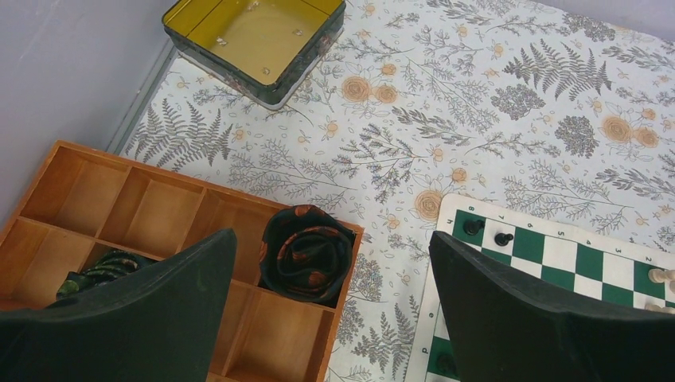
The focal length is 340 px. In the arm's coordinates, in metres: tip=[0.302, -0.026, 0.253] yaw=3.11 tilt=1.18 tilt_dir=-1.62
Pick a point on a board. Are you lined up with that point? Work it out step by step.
Board: pixel (598, 266)
Where the gripper would land if lowered vertically: (326, 274)
Offset right in the image ≈ 0.325 m
Offset up in the image ≈ 0.015 m
Image right, in the arm's axes = (cos(yaw), sin(yaw)) = (cos(3.11), sin(3.11)) = (-1.000, 0.032)
Image up, in the arm's axes = (-sin(yaw), cos(yaw)) = (-0.032, -1.000)
Move = offset right × image right + offset up × image up = 0.325 × (-1.000, 0.032) + 0.015 × (-0.032, -1.000) = (-0.325, -0.005) m
Target = tip + move = (0.302, -0.026) + (-0.325, -0.005) = (-0.023, -0.031) m
Distance to move = √((-0.325)² + (-0.005)²) = 0.325 m
Lined up (within 0.02 m)? 0.325 ≥ 0.02, so no
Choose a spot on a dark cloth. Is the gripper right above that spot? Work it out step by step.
Dark cloth: pixel (308, 242)
Where the gripper would land if lowered vertically: (326, 274)
Offset right in the image ≈ -0.018 m
Offset up in the image ≈ 0.030 m
Image right, in the arm's axes = (cos(yaw), sin(yaw)) = (cos(3.11), sin(3.11)) = (-1.000, 0.032)
Image up, in the arm's axes = (-sin(yaw), cos(yaw)) = (-0.032, -1.000)
Move = offset right × image right + offset up × image up = -0.018 × (-1.000, 0.032) + 0.030 × (-0.032, -1.000) = (0.017, -0.031) m
Target = tip + move = (0.302, -0.026) + (0.017, -0.031) = (0.319, -0.057) m
Distance to move = √(0.017² + (-0.031)²) = 0.035 m
Lined up (within 0.02 m)? 0.035 ≥ 0.02, so no
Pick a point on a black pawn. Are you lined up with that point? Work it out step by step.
Black pawn: pixel (502, 238)
Where the gripper would land if lowered vertically: (326, 274)
Offset right in the image ≈ 0.206 m
Offset up in the image ≈ 0.046 m
Image right, in the arm's axes = (cos(yaw), sin(yaw)) = (cos(3.11), sin(3.11)) = (-1.000, 0.032)
Image up, in the arm's axes = (-sin(yaw), cos(yaw)) = (-0.032, -1.000)
Move = offset right × image right + offset up × image up = 0.206 × (-1.000, 0.032) + 0.046 × (-0.032, -1.000) = (-0.207, -0.039) m
Target = tip + move = (0.302, -0.026) + (-0.207, -0.039) = (0.095, -0.065) m
Distance to move = √((-0.207)² + (-0.039)²) = 0.211 m
Lined up (within 0.02 m)? 0.211 ≥ 0.02, so no
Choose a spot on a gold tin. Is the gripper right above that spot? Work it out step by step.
Gold tin: pixel (256, 41)
Where the gripper would land if lowered vertically: (326, 274)
Offset right in the image ≈ -0.100 m
Offset up in the image ≈ 0.314 m
Image right, in the arm's axes = (cos(yaw), sin(yaw)) = (cos(3.11), sin(3.11)) = (-1.000, 0.032)
Image up, in the arm's axes = (-sin(yaw), cos(yaw)) = (-0.032, -1.000)
Move = offset right × image right + offset up × image up = -0.100 × (-1.000, 0.032) + 0.314 × (-0.032, -1.000) = (0.090, -0.317) m
Target = tip + move = (0.302, -0.026) + (0.090, -0.317) = (0.392, -0.343) m
Distance to move = √(0.090² + (-0.317)²) = 0.330 m
Lined up (within 0.02 m)? 0.330 ≥ 0.02, so no
